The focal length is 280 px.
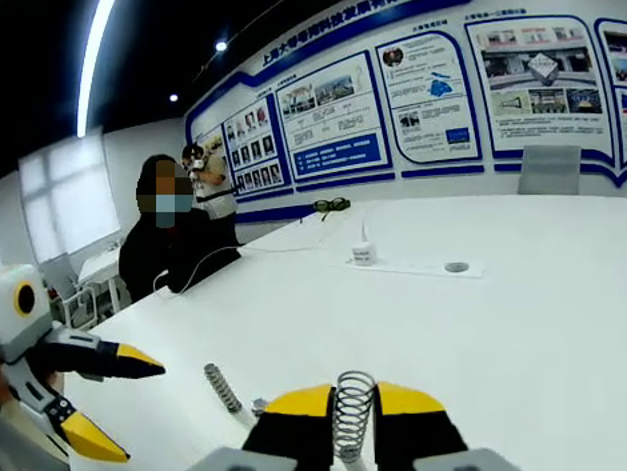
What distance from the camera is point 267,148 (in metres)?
3.194

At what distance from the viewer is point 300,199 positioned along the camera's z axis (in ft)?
10.339

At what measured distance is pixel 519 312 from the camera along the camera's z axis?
25.2 centimetres

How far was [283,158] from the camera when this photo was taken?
3.077 meters

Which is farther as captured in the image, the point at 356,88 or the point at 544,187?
the point at 356,88

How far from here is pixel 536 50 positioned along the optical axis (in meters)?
1.126

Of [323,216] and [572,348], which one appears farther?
[323,216]

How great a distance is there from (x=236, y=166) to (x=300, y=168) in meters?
1.226

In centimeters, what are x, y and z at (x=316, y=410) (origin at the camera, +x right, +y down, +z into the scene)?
(-0.1, 5.6, 7.7)

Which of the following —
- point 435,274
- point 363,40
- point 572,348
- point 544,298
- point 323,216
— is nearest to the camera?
point 572,348

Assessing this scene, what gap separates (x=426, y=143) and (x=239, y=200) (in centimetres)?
278.8

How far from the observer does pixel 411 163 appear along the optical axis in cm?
213.9

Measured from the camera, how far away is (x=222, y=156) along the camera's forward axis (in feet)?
12.725

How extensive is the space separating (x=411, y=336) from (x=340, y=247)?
388 mm

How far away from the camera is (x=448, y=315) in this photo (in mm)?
299

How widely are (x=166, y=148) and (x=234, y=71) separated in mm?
2013

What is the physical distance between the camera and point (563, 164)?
1.017 meters

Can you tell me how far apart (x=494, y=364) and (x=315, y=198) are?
2.848 m

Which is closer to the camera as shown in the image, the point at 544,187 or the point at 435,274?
the point at 435,274

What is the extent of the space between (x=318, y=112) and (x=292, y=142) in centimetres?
47.5

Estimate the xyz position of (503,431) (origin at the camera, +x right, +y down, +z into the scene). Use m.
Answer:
(0.134, 0.145, 0.132)

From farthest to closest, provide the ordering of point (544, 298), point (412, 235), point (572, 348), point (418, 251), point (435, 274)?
point (412, 235) → point (418, 251) → point (435, 274) → point (544, 298) → point (572, 348)

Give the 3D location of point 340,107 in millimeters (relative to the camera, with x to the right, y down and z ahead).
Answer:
(216, -1172, 2368)
